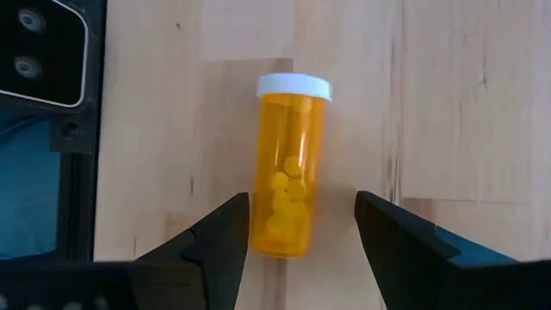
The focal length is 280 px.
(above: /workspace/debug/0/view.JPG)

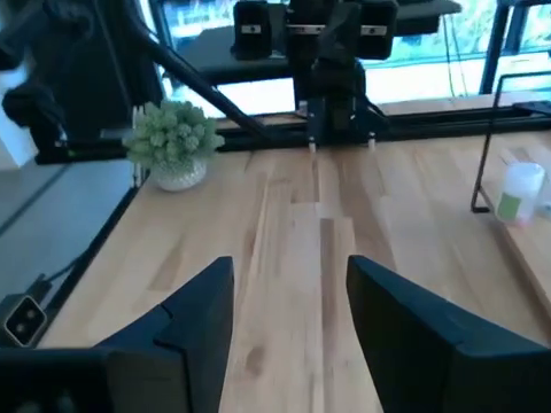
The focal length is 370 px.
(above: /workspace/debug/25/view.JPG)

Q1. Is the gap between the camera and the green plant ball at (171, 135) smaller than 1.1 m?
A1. Yes.

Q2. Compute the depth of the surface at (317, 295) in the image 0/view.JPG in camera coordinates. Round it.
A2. Around 0.11 m.

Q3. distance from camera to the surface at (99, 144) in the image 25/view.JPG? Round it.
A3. Around 0.78 m.

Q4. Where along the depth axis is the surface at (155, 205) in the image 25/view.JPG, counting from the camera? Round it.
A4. Around 0.61 m.

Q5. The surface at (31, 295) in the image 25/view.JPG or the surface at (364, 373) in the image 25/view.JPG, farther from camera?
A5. The surface at (31, 295) in the image 25/view.JPG.

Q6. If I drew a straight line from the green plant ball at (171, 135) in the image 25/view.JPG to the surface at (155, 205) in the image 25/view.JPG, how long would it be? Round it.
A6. Around 0.13 m.

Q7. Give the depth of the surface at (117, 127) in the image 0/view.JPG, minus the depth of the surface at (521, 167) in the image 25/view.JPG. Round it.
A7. -0.26 m.

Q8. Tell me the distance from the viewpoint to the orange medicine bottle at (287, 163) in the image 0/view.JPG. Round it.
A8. Around 0.10 m.

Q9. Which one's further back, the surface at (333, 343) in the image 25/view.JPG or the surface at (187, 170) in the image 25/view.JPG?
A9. The surface at (187, 170) in the image 25/view.JPG.

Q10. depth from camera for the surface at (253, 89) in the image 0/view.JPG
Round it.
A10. Around 0.12 m.

